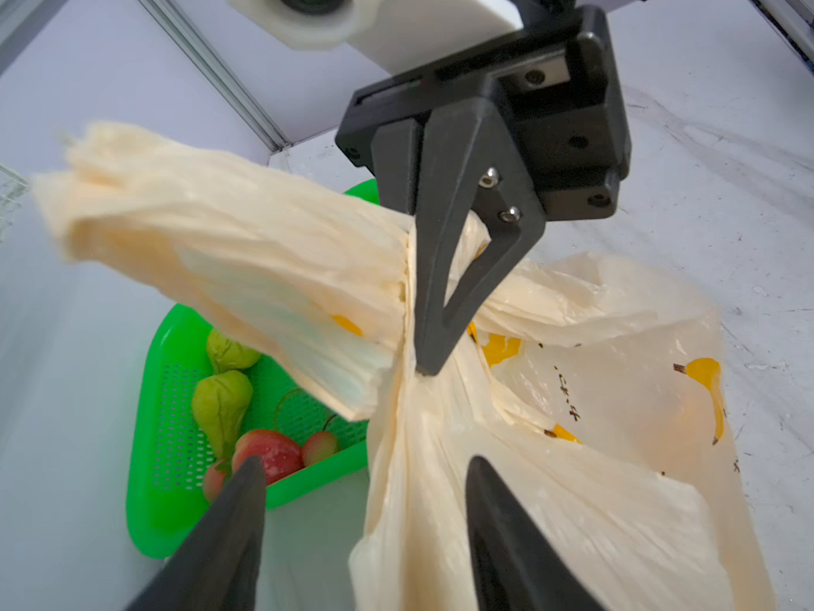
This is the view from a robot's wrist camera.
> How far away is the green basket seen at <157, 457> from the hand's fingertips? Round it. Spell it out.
forty-two centimetres
